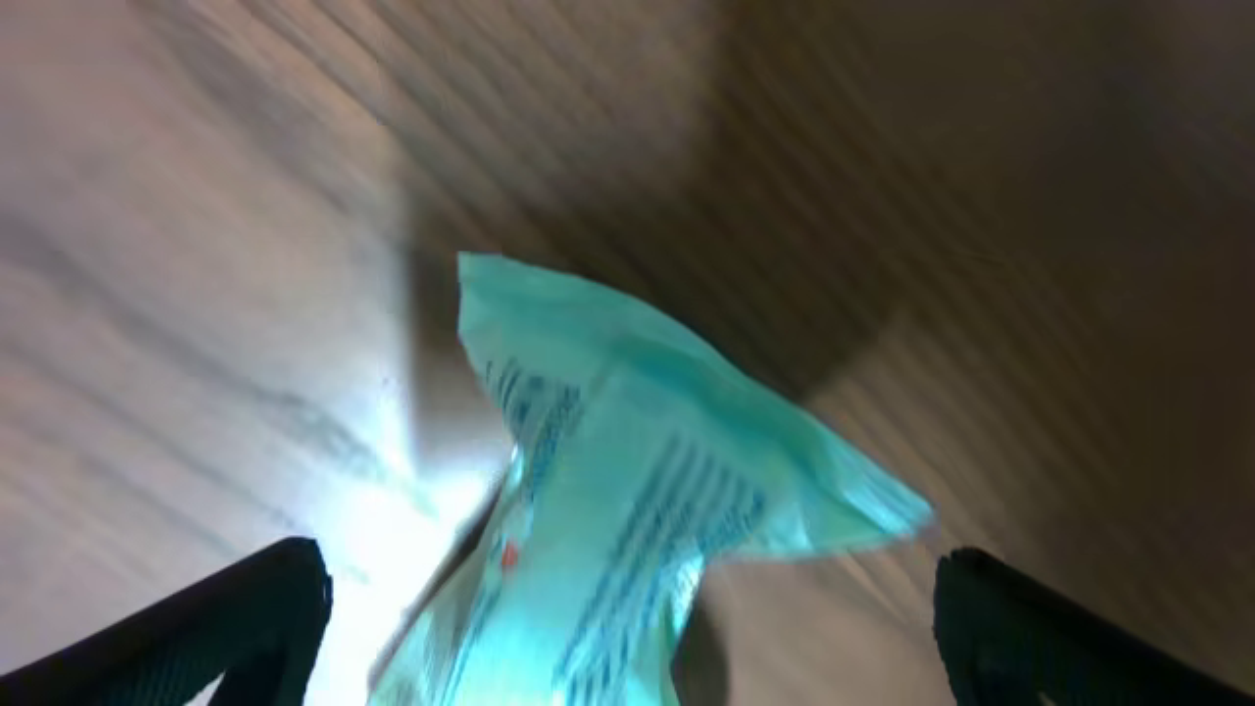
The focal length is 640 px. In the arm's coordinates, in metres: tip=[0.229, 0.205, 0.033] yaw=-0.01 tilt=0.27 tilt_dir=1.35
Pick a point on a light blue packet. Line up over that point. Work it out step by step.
Light blue packet: at (677, 473)
Going straight down, the gripper lands at: (624, 578)
Gap right in the image ≈ 0.008 m
Gap up in the image ≈ 0.015 m
Image right, in the arm's axes = (cos(yaw), sin(yaw)) = (cos(-0.01), sin(-0.01)) = (1.000, -0.010)
Image up, in the arm's axes = (-sin(yaw), cos(yaw)) = (0.010, 1.000)
Move = gap right * image right + gap up * image up = 0.008 * (1.000, -0.010) + 0.015 * (0.010, 1.000) = (0.008, 0.015) m
Goal = tip + move = (0.229, 0.205) + (0.008, 0.015) = (0.237, 0.220) m
Distance to move = sqrt(0.008^2 + 0.015^2) = 0.017 m
Already lined up (within 0.02 m)? 0.017 < 0.02, so yes
